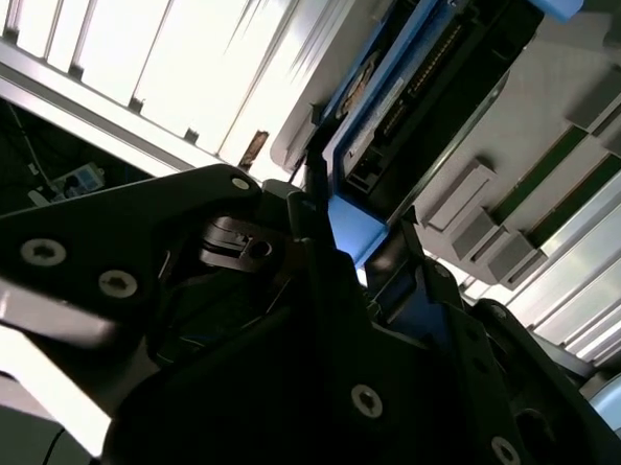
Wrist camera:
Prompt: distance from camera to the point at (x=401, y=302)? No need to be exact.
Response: 12 cm

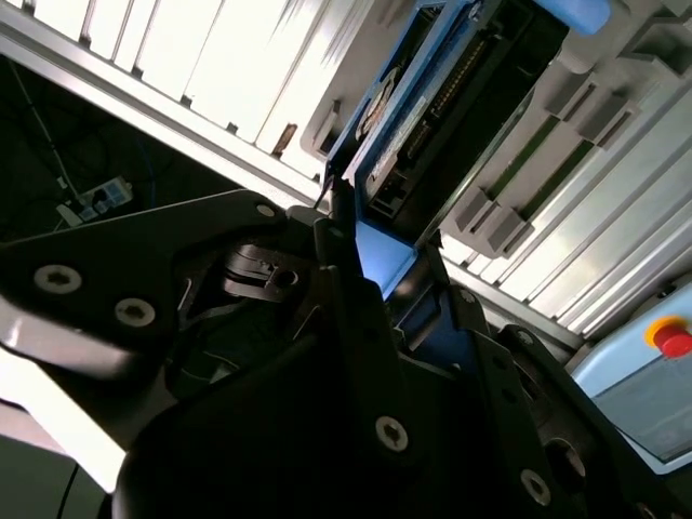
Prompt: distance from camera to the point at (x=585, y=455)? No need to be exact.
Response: 9 cm

